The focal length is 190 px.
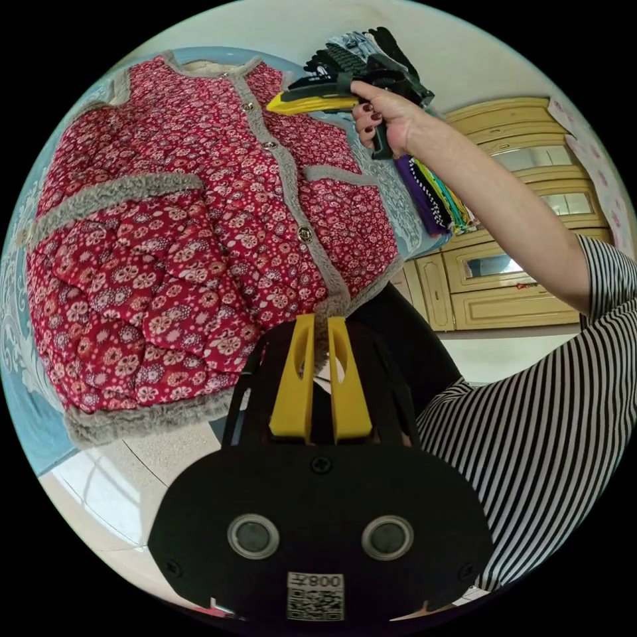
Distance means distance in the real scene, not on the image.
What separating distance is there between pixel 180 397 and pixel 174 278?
12.0 cm

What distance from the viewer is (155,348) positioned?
137 millimetres

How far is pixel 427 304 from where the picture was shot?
1869 mm

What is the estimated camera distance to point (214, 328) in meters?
0.167

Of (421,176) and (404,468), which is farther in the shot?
(421,176)

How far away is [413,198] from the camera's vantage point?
2.325 feet

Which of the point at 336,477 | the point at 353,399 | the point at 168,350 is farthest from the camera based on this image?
the point at 168,350

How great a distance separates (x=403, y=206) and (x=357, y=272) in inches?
22.57

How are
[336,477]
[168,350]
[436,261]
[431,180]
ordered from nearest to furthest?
[336,477]
[168,350]
[431,180]
[436,261]

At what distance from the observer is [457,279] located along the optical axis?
1533 millimetres

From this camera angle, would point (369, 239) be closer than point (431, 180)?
Yes

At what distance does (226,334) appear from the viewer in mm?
173

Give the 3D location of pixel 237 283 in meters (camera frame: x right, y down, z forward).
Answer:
(-0.092, -0.045, 0.188)

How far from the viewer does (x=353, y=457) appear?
0.160ft

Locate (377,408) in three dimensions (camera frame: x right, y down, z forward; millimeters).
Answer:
(22, 34, 69)

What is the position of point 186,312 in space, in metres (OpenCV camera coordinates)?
(-0.132, -0.011, 0.153)

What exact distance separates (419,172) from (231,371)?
105.3cm

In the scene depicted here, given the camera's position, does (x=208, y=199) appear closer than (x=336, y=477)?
No

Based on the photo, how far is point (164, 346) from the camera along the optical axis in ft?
0.462

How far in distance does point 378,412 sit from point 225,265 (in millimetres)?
195

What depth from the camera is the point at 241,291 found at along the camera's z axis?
0.627ft

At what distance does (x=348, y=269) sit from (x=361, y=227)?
3.82 inches

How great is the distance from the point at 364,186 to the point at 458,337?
1.988m
